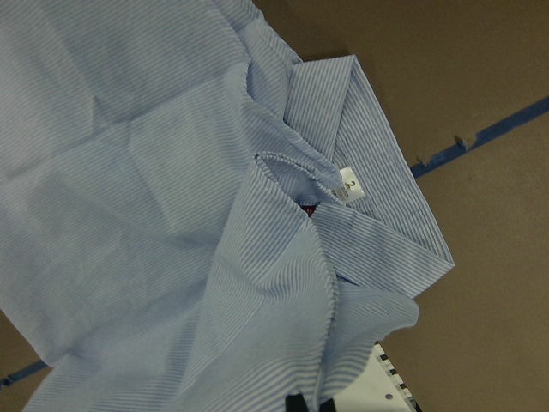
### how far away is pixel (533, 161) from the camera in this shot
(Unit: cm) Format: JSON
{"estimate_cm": 28.1}

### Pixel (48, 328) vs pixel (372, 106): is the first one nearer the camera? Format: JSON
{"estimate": false}

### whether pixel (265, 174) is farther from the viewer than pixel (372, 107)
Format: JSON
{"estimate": false}

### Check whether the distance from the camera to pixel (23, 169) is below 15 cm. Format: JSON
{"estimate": false}

